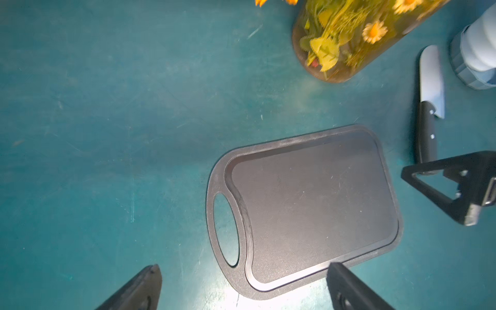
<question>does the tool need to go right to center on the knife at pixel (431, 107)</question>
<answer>Yes</answer>
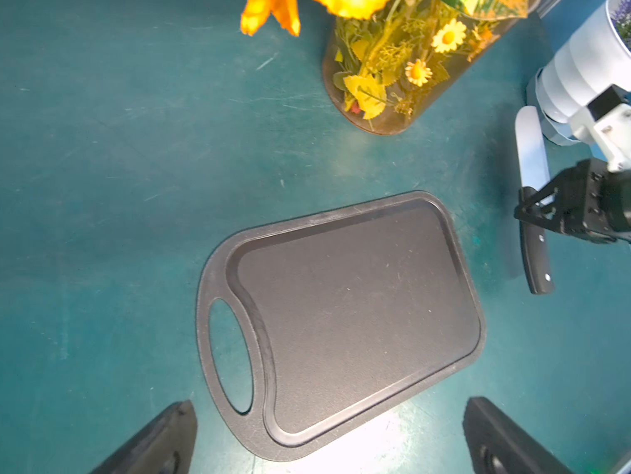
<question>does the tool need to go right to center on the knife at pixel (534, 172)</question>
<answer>Yes</answer>
